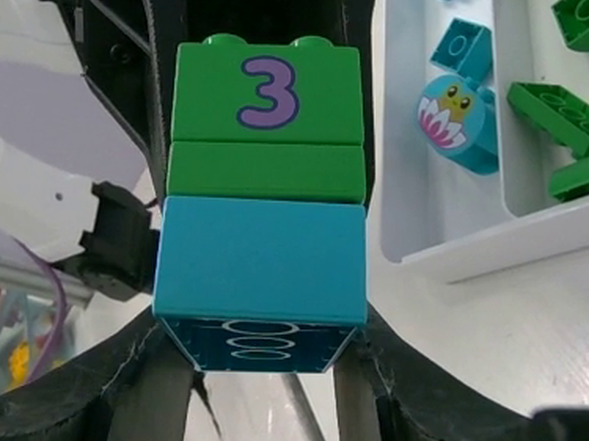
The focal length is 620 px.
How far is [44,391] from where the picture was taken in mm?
83

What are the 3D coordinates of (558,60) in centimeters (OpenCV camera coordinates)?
(14.6, -8.9, 34.1)

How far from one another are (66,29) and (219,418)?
352mm

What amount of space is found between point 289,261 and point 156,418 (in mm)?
33

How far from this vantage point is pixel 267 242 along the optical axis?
0.321ft

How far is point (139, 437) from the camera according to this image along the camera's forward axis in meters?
0.088

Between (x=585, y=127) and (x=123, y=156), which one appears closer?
(x=585, y=127)

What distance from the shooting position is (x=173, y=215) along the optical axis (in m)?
0.099

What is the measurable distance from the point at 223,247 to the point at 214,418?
0.467 m

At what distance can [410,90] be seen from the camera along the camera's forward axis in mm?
414

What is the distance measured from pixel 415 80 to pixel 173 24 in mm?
315

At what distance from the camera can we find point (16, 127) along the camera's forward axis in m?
0.778

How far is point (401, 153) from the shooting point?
390 millimetres

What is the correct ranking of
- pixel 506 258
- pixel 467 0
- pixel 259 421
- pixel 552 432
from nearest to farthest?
pixel 552 432
pixel 506 258
pixel 467 0
pixel 259 421

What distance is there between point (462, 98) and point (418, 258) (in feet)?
0.318

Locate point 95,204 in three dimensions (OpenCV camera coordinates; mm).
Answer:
(-168, -13, 517)

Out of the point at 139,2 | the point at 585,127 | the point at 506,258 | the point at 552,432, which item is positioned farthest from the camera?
the point at 506,258

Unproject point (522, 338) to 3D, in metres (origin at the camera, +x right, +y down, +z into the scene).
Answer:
(0.116, 0.060, 0.314)

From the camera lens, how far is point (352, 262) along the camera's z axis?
0.097 metres

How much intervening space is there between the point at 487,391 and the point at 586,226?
0.101 metres

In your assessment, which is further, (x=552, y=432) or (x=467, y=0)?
(x=467, y=0)

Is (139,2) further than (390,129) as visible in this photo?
No

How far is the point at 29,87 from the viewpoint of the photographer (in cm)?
75.7
